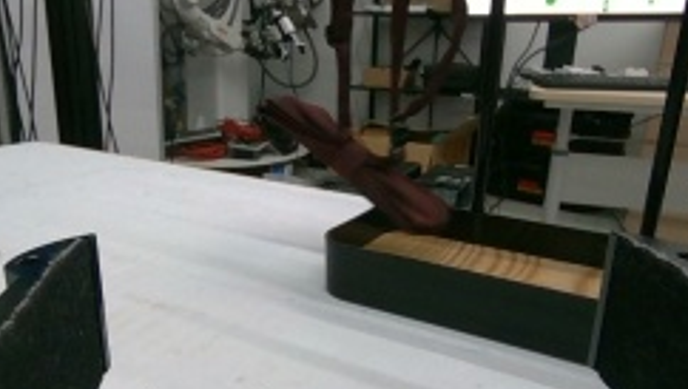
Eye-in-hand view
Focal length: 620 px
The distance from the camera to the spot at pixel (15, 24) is 153.1 centimeters.
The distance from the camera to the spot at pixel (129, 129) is 241.3 centimeters.
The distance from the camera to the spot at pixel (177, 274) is 33.8 centimeters.
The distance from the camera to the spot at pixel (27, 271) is 7.8 centimeters.
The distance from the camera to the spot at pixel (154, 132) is 252.9 centimeters.
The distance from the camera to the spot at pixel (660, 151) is 32.6 centimeters.
